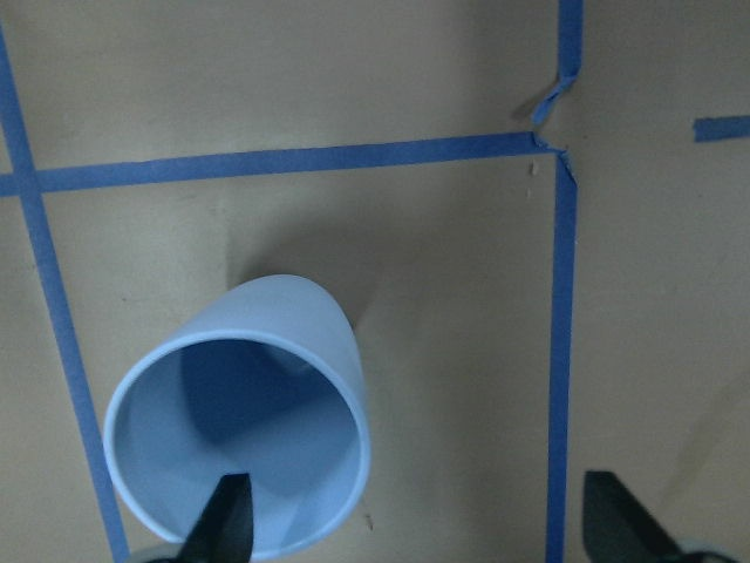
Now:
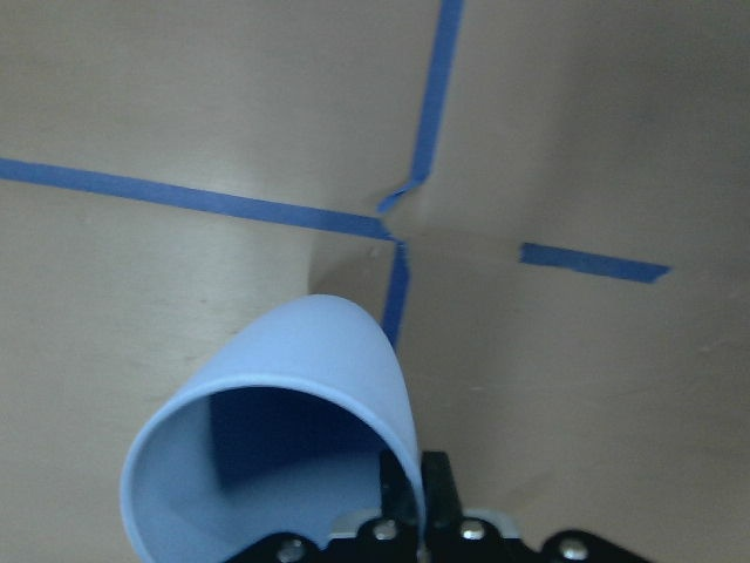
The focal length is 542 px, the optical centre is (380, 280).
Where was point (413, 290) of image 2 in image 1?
[582, 200]
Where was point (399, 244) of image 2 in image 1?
[560, 154]
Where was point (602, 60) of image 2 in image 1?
out of view
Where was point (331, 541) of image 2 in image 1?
on the gripper
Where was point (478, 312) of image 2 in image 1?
[656, 207]
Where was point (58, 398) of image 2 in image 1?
hidden
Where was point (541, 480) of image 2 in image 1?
[748, 371]
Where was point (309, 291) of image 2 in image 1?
[471, 229]
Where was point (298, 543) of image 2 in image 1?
on the gripper
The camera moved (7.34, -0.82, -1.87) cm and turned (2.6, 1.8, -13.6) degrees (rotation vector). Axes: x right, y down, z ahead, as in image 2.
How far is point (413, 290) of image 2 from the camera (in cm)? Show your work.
Match in image 1: (582, 200)
Lens distortion: small
With the camera's turn undone = (582, 200) rotated by (-2.6, -1.8, 13.6) degrees = (572, 272)
Parallax in x = 572 - 413 = 159 px
Pixels from centre = 572 - 380 = 192 px
Depth = (focal length × move right - pixels from centre × move ahead) / parallax = (542 × 7.34 - 192 × (-1.87)) / 159 = (3978.28 - (-359.04)) / 159 = 4337.32 / 159 = 27.3 cm
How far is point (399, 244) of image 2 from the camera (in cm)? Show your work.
Match in image 1: (560, 154)
Lens distortion: small
With the camera's turn undone = (560, 154) rotated by (-2.6, -1.8, 13.6) degrees = (561, 223)
Parallax in x = 561 - 399 = 162 px
Pixels from centre = 561 - 380 = 181 px
Depth = (focal length × move right - pixels from centre × move ahead) / parallax = (542 × 7.34 - 181 × (-1.87)) / 162 = (3978.28 - (-338.47)) / 162 = 4316.75 / 162 = 26.6 cm
